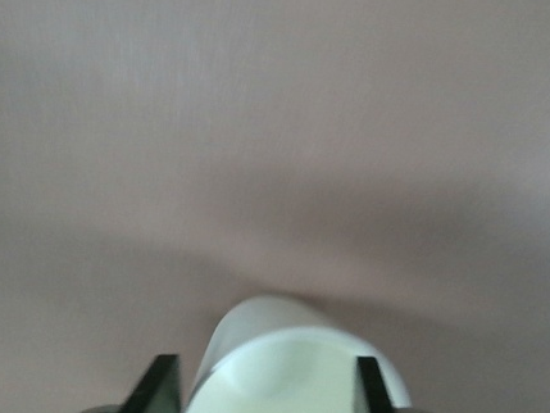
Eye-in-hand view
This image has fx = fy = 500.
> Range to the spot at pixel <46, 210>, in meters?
0.242 m, roughly.
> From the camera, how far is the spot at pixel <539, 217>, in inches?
It's 9.1 in away.
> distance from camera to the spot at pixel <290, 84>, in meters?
Maybe 0.227 m.
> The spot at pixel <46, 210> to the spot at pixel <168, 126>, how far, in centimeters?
Estimated: 7.2 cm.
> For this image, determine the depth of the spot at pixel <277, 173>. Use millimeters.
Looks like 234 mm.
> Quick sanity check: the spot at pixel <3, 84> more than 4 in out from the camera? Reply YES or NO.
YES
